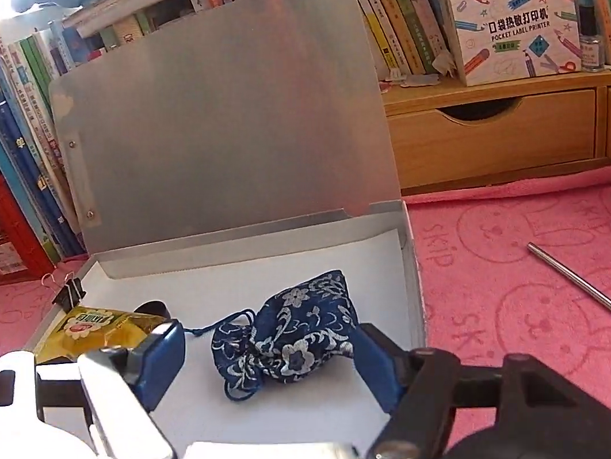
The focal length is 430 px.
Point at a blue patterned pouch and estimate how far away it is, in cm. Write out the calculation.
Location: (305, 326)
Endpoints: (216, 367), (354, 308)
Apparent span = sqrt((354 - 216)**2 + (367 - 308)**2) = 150 px
Real span ~ 8.8 cm
Distance = focal length * real span / apparent span = 430 * 8.8 / 150 = 25.2 cm
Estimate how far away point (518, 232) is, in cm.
29.3
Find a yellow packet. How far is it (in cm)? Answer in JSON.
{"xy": [87, 328], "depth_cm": 26.9}
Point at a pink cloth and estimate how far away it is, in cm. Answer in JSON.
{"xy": [493, 300], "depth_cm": 25.0}
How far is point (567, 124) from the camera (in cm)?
30.7
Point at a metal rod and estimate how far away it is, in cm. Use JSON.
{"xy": [554, 263], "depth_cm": 24.9}
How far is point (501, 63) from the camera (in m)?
0.305
